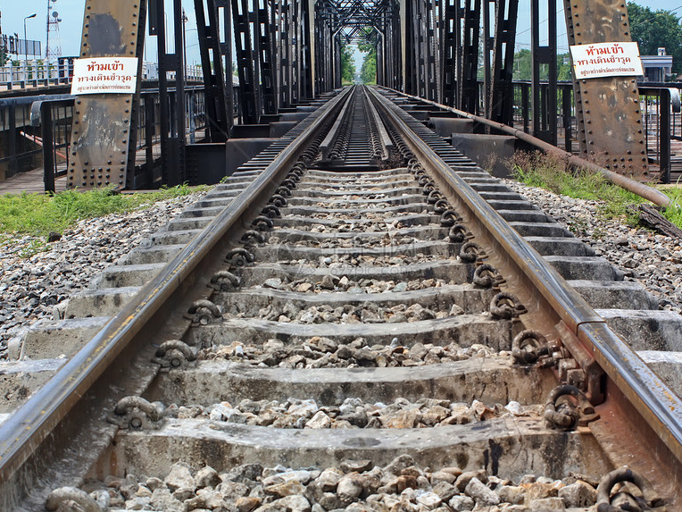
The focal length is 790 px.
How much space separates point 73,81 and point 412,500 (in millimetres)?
8530

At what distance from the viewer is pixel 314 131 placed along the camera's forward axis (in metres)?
11.3

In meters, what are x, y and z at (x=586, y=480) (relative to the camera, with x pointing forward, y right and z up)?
(2.01, 0.63, -0.58)

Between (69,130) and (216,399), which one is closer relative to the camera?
(216,399)

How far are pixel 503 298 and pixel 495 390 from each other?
0.75 m

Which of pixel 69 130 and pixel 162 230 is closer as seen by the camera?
pixel 162 230

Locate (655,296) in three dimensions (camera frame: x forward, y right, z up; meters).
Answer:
(4.08, 1.64, -0.21)

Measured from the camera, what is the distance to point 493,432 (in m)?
2.19

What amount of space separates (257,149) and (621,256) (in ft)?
20.8

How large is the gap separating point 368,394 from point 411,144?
7047 millimetres

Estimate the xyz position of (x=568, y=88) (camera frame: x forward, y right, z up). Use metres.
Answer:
(12.37, 3.58, 2.63)

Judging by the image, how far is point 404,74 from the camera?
3870 cm

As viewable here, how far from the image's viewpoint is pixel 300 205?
5.97m

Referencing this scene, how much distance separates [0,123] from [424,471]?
16663mm

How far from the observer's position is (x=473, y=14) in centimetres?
1742

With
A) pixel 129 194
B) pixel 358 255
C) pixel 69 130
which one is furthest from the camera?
pixel 69 130

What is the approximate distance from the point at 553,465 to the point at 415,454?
37 cm

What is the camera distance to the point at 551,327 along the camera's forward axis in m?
2.84

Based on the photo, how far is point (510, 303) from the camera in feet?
10.6

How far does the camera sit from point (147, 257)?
426cm

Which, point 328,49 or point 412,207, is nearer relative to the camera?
point 412,207

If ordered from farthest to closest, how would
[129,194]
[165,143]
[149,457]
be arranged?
1. [165,143]
2. [129,194]
3. [149,457]

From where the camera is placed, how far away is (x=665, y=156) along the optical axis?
8990mm
